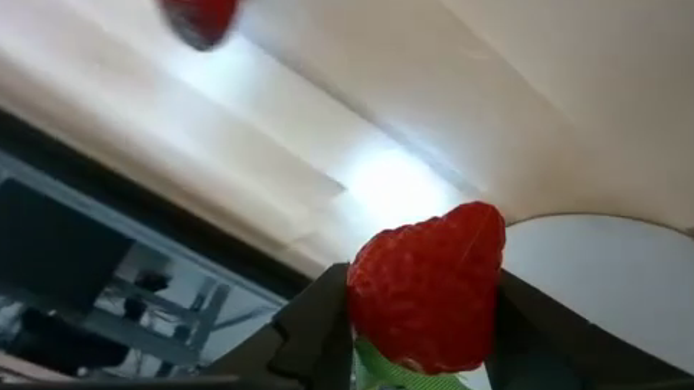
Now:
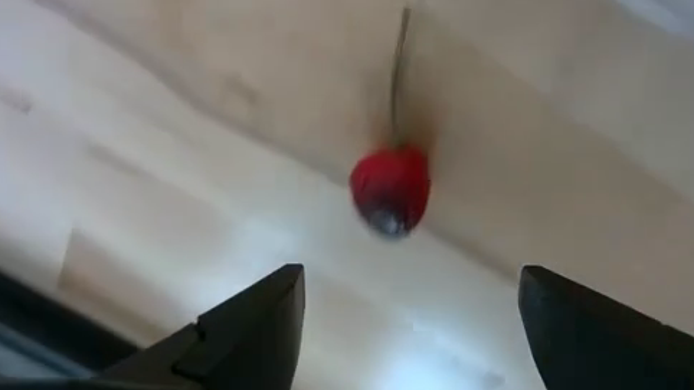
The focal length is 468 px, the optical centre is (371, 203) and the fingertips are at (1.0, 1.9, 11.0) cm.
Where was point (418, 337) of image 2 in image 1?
[268, 142]
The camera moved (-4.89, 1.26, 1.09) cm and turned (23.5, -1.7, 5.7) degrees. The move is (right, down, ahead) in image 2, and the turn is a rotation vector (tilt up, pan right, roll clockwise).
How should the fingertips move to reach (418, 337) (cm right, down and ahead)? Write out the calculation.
Same point in image 1: (268, 142)
Lens distortion: small
Without the rotation = (268, 142) rotated by (-23.5, 1.7, -5.7) degrees = (283, 348)
Disparity in x = 283 − 418 = -135 px
Pixels from centre = 283 − 371 = -88 px
Depth = (focal length × move right − pixels from centre × move ahead) ÷ disparity = (468 × (-4.89) − (-88) × 1.09) ÷ (-135) = (-2288.52 − (-95.92)) ÷ (-135) = -2192.6 ÷ (-135) = 16.2 cm
Right of the camera = (x − centre x) × depth ÷ focal length = (418 − 371) × 16.2 ÷ 468 = 1.6 cm
Down from the camera = (y − centre y) × depth ÷ focal length = (337 − 203) × 16.2 ÷ 468 = 4.6 cm
Offset = (right, down, depth) − fingertips = (1.6, 4.6, 16.2) − (1.0, 1.9, 11.0) = (0.6, 2.7, 5.2) cm
Would closing now pinch that exact spot? no
